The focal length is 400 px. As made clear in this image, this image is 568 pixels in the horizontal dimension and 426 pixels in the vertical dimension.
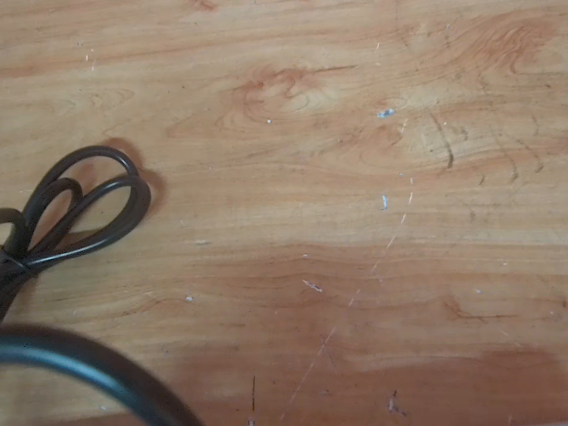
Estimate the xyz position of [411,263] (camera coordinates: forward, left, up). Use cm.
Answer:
(16.6, -5.1, -1.9)

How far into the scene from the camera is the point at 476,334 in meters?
0.154

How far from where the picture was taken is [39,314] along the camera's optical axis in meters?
0.161

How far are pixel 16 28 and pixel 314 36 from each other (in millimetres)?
180

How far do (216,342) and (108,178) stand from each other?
9.2 centimetres

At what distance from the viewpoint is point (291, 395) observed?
14.5 centimetres

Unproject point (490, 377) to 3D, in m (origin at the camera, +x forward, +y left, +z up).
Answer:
(0.147, -0.073, -0.055)

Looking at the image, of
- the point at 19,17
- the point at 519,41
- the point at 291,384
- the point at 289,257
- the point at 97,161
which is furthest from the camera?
the point at 19,17

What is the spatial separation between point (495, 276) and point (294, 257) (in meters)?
0.079

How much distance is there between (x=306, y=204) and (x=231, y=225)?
1.35 inches

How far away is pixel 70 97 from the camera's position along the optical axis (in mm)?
211

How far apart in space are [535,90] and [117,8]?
228mm

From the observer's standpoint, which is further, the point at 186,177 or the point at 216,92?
the point at 216,92

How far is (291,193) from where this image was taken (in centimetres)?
18.2

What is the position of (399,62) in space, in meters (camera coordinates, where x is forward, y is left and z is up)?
(0.211, -0.056, 0.070)

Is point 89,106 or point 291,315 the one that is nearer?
point 291,315

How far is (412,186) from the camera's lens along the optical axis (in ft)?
0.595

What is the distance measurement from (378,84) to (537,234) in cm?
9.4

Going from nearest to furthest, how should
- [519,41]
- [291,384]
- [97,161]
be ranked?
[291,384]
[97,161]
[519,41]

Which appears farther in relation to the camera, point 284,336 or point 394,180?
point 394,180

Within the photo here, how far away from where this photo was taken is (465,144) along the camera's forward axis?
0.621 feet

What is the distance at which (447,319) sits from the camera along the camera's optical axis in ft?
0.513

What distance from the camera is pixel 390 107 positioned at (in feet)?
0.654
